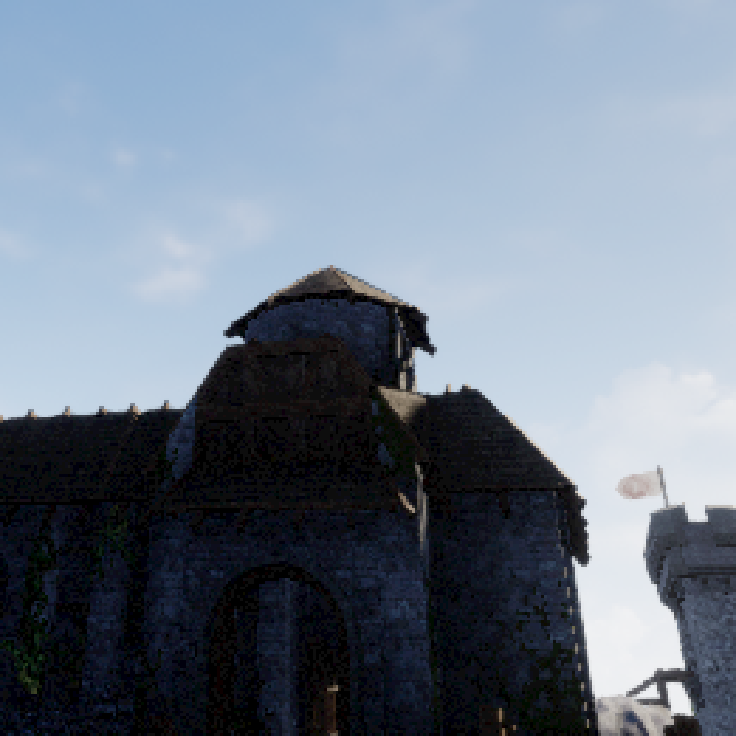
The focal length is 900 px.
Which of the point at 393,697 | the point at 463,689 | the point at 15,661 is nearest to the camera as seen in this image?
the point at 393,697

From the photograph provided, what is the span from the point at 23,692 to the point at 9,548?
12.4ft

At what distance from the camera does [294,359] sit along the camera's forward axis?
23360 mm

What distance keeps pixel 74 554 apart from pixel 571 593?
1289 centimetres

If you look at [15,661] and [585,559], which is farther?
[585,559]

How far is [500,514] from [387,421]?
13.0 ft

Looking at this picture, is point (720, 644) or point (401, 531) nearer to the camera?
point (401, 531)

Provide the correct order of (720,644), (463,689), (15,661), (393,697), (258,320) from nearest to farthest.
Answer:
(393,697), (463,689), (15,661), (258,320), (720,644)

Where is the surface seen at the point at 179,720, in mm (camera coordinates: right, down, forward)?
(-4272, 7355, 20905)

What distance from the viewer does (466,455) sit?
82.1ft

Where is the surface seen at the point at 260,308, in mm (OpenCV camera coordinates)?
(-3446, -1844, 28026)

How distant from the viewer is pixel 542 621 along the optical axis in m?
23.3

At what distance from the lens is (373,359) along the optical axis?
27.2 metres

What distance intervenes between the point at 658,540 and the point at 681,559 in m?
1.44

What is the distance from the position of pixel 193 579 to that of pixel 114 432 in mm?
7727

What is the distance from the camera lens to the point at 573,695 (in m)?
22.7

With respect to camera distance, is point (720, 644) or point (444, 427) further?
point (720, 644)

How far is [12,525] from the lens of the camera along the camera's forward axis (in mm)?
26447

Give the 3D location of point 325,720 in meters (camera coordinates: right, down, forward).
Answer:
(-1.72, 10.50, 30.93)

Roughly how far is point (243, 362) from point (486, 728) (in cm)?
997

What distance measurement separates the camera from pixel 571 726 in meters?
22.5

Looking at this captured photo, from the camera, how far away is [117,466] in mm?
26717

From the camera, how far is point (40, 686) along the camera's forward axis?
24501mm
